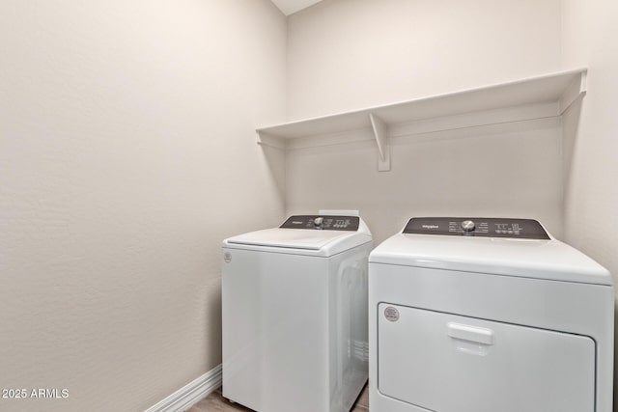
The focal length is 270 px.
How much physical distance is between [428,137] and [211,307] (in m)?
1.60

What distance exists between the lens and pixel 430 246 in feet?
3.48

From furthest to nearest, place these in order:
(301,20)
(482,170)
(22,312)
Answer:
(301,20), (482,170), (22,312)

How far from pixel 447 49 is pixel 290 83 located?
1116mm

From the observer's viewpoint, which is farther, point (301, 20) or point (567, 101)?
point (301, 20)

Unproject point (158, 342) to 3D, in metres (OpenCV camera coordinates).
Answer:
(-0.69, 0.62, 1.26)

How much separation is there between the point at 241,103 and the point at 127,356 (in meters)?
1.45

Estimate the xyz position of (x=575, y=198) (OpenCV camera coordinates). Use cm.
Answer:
(117, -3, 120)

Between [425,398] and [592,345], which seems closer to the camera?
[592,345]

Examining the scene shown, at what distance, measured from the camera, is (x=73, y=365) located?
0.98 metres

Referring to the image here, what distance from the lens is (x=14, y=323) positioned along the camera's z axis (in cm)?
85

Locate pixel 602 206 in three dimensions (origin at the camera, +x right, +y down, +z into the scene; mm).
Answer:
(1014, 0, 946)

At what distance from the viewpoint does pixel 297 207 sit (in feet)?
6.96

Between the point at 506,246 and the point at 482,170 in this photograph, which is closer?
the point at 506,246

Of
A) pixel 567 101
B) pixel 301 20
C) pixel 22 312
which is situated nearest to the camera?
pixel 22 312

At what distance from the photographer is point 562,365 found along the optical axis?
2.46 feet

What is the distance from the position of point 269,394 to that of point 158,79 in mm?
1545

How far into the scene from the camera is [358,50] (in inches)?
73.9

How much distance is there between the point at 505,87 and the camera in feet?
4.03

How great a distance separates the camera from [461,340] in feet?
2.81

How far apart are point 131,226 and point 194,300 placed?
511mm

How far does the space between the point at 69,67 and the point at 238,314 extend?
47.3 inches

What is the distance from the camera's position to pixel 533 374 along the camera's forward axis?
77cm
